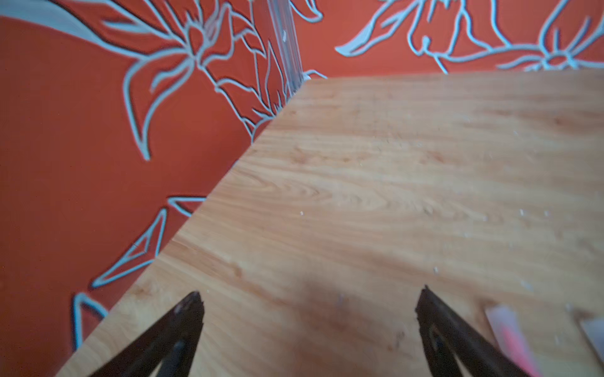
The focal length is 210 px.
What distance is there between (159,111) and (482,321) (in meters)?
0.370

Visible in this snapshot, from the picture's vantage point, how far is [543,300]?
0.151m

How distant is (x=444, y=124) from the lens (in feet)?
1.020

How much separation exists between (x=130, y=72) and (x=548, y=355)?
1.366 feet

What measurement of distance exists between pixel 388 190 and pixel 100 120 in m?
0.313

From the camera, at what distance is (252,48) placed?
1.301ft

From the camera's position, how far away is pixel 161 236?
0.279m

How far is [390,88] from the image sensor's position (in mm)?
425

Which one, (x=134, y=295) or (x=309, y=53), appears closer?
(x=134, y=295)

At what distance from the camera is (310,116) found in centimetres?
41.4

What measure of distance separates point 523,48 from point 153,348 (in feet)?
1.854

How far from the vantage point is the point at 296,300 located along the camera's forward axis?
0.186 metres

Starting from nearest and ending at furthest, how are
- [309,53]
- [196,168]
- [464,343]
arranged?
1. [464,343]
2. [196,168]
3. [309,53]

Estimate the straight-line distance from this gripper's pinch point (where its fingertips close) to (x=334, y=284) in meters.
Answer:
0.103

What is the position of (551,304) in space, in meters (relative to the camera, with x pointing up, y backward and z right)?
(-0.081, -0.150, 0.174)

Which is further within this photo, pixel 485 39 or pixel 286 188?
pixel 485 39

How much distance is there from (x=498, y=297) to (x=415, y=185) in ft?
0.388

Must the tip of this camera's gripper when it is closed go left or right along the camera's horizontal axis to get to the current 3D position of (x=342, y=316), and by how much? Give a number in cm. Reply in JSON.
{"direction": "right", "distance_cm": 3.0}

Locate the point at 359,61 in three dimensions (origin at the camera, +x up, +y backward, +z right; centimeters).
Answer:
(24.8, -46.4, 11.8)

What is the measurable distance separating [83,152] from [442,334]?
0.989 ft

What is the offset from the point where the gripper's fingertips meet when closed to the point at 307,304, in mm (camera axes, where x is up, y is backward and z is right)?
(-48, -86, 2)

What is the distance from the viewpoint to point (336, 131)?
0.357 m

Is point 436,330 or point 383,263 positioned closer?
point 436,330

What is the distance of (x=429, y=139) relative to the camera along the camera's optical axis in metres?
0.296

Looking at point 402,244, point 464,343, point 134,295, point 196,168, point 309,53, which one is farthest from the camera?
point 309,53

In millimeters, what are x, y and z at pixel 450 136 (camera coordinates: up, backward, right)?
(59, -291, 198)

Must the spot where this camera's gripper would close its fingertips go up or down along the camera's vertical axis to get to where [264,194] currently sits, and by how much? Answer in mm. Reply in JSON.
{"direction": "up", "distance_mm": 34}
